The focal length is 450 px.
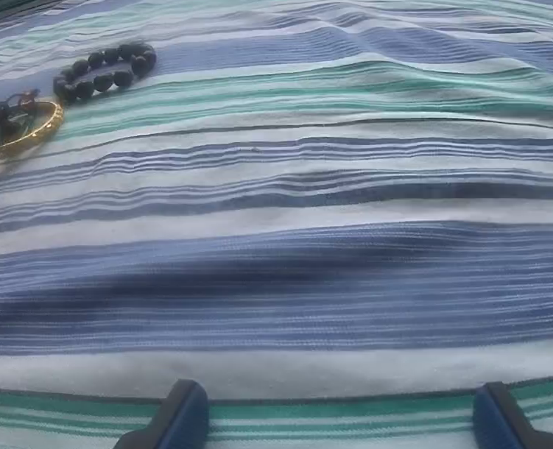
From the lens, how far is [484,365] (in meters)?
0.12

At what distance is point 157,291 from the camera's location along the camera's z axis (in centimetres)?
14.8

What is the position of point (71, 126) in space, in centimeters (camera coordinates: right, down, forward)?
(-12.2, -5.8, 24.5)

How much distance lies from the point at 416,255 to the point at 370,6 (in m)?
0.28

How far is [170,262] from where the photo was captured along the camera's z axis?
0.514ft

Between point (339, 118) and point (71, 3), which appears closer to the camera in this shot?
point (339, 118)

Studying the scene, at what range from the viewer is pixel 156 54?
11.97 inches

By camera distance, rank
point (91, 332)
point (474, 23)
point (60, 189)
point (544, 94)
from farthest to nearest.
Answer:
point (474, 23)
point (544, 94)
point (60, 189)
point (91, 332)

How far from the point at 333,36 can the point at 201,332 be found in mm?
234

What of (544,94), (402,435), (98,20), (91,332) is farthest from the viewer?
(98,20)

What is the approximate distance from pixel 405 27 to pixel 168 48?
172 mm

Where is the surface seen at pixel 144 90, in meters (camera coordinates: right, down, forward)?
(-0.082, -0.081, 0.262)

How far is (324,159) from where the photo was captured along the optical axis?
19.1 centimetres

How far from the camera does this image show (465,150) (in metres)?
0.19

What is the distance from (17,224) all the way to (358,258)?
0.15m

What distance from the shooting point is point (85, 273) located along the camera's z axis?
15.8 cm

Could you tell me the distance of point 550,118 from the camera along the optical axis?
0.21 meters

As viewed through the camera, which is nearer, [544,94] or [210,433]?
[210,433]

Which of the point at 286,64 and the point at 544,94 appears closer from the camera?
the point at 544,94

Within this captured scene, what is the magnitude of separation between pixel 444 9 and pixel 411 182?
0.25m

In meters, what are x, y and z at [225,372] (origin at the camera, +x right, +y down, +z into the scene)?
(-0.015, 0.042, 0.124)

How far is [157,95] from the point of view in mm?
255
